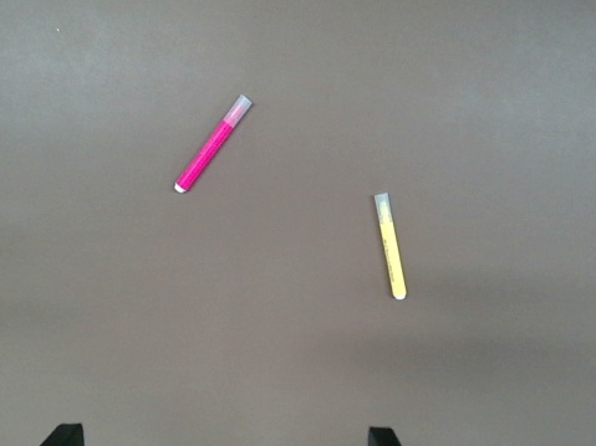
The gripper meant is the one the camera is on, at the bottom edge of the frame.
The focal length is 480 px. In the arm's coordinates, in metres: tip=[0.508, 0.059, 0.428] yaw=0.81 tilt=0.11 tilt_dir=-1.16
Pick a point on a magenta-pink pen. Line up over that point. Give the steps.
Magenta-pink pen: at (192, 172)
Where the gripper would land: (265, 236)
Offset right in the picture ≈ -0.084 m
Offset up in the picture ≈ 0.079 m
Picture right, in the arm's axes = (cos(yaw), sin(yaw)) = (cos(0.81), sin(0.81)) = (0.689, 0.724)
Picture up, in the arm's axes = (-sin(yaw), cos(yaw)) = (-0.724, 0.689)
Move = offset right × picture right + offset up × picture up = -0.084 × (0.689, 0.724) + 0.079 × (-0.724, 0.689) = (-0.115, -0.006) m
New position = tip + move = (0.508, 0.059) + (-0.115, -0.006) = (0.393, 0.053) m
Length of the move = √((-0.115)² + (-0.006)²) = 0.115 m
Lined up before the move (within 0.02 m)? 0.115 ≥ 0.02, so no
